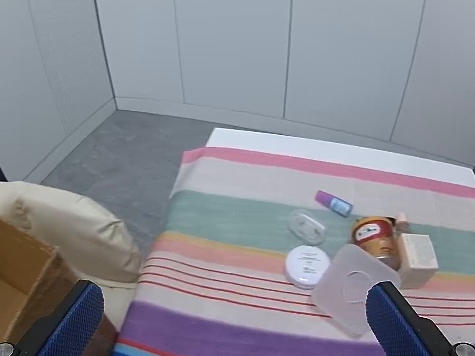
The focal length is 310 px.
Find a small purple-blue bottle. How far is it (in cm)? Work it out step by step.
Pixel: (333, 203)
Edges: (315, 194), (351, 212)
Span in pixels = √((351 - 315)² + (212 - 194)²) = 40 px
Physical span ≈ 5.9 cm
Distance = focal length × physical span / span in pixels = 310 × 5.9 / 40 = 45.7 cm
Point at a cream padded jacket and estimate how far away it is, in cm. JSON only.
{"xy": [72, 217], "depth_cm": 36.3}
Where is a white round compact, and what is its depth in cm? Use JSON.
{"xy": [306, 265], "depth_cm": 36.0}
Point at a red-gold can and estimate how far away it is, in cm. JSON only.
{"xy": [377, 237], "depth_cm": 34.3}
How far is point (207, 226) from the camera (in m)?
0.425
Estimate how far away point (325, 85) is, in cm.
113.5
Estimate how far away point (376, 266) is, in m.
0.302
